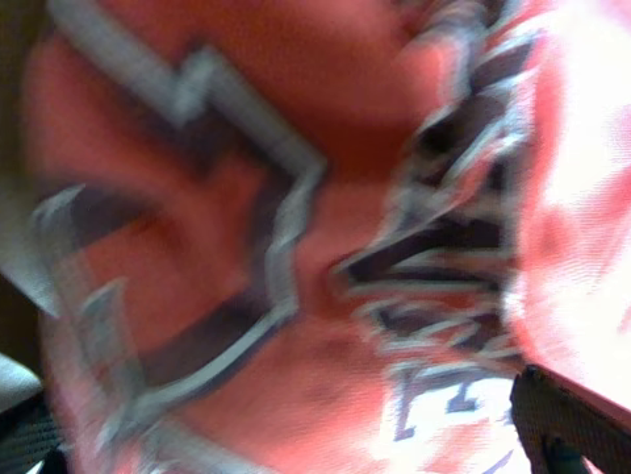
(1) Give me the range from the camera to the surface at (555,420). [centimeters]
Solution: 8.1 cm or so.
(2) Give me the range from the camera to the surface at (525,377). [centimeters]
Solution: 9.2 cm or so.
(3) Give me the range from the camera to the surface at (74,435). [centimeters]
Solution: 8.2 cm or so.
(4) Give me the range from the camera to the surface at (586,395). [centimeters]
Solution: 7.6 cm or so.
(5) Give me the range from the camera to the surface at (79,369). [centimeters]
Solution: 8.6 cm or so.
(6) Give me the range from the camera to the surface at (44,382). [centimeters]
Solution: 8.7 cm or so.
